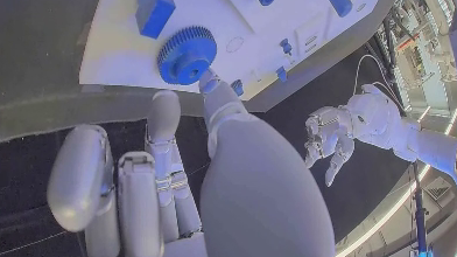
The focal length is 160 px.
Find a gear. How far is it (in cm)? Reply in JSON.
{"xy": [188, 54], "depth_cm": 12.5}
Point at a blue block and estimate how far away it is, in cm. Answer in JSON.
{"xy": [154, 6], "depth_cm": 6.5}
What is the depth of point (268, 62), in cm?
25.8
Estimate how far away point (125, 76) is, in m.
0.136
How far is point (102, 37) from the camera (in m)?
0.088
